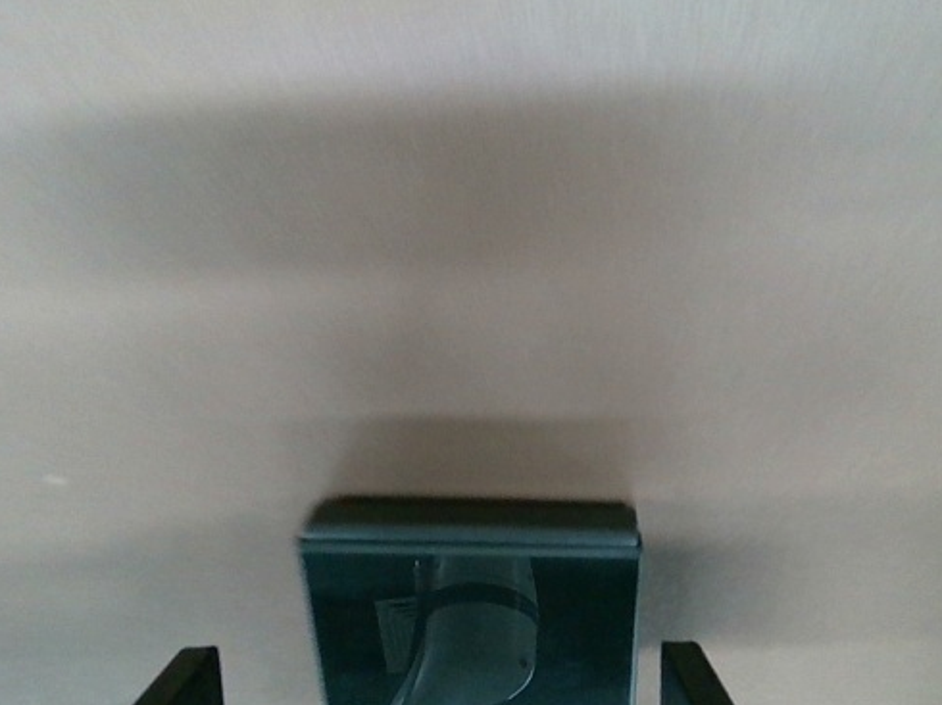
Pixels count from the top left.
Q1. what depth is the phone at pixel (471, 665) at
Use cm.
A1. 15.6

Q2. How far must I translate sideways so my jaws align with the phone at pixel (471, 665)? Use cm. Use signs: + is left.
A2. -0.7

